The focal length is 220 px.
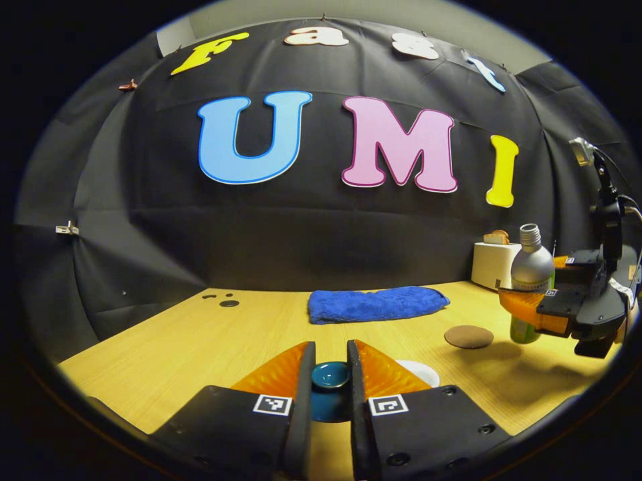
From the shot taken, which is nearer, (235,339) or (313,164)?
(235,339)

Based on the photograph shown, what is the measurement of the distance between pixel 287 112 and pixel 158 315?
27.05 inches

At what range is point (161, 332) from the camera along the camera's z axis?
29.7cm

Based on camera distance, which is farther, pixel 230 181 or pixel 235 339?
pixel 230 181

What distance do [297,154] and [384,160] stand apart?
0.237 m

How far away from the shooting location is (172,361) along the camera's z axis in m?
0.215

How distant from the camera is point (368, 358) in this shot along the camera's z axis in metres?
0.098

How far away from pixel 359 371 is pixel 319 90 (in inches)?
28.16

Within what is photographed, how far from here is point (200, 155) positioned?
0.498 m

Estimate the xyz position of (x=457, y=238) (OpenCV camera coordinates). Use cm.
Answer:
(44.8, -0.9, 60.5)

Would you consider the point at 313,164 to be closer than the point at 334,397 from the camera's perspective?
No

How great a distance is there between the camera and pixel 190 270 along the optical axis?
0.592 m

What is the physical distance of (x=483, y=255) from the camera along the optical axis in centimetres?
57.3

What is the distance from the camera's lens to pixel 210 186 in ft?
1.739

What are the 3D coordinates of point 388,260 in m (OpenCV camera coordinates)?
(0.200, 0.066, 0.613)

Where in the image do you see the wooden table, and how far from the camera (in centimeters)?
[185,347], 26.6 centimeters

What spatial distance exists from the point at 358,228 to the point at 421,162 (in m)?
0.298

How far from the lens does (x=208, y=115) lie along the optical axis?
18.63 inches
